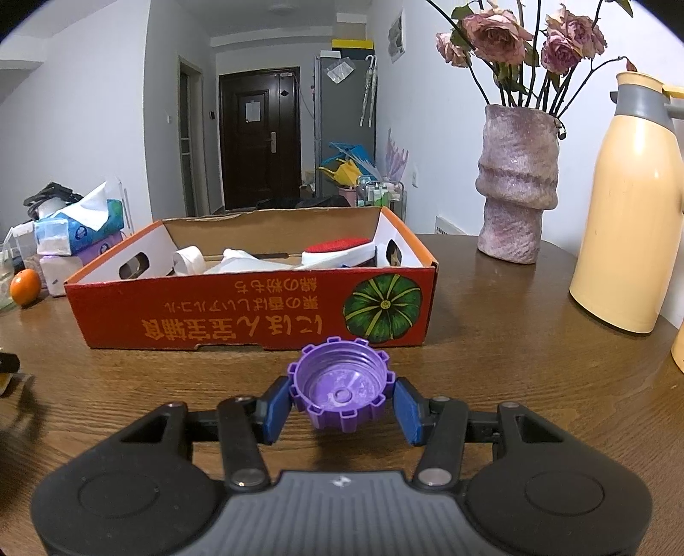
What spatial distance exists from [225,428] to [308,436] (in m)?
0.11

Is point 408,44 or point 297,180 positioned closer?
point 408,44

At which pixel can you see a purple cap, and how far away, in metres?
[341, 385], 0.147 metres

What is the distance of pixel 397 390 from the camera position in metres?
0.13

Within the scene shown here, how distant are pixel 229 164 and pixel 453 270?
454.7 centimetres

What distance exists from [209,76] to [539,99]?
4565 millimetres

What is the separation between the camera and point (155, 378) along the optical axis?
0.22 m

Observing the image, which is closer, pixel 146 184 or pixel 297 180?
pixel 146 184

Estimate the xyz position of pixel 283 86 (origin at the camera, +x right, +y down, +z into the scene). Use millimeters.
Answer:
(-832, -3106, 3610)

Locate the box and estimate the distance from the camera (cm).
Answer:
(257,317), 23.3 cm

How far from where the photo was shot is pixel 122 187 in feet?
6.89

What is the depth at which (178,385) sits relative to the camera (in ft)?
0.69

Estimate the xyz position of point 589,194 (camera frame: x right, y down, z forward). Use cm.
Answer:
(52.5, -24.3, 49.6)

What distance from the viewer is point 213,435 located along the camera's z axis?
0.304ft

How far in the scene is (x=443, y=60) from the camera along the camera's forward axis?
106.0 centimetres

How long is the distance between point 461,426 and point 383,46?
2.90 metres

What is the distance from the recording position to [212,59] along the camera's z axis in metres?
3.15

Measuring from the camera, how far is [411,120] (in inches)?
64.24

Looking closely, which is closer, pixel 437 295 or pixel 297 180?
pixel 437 295
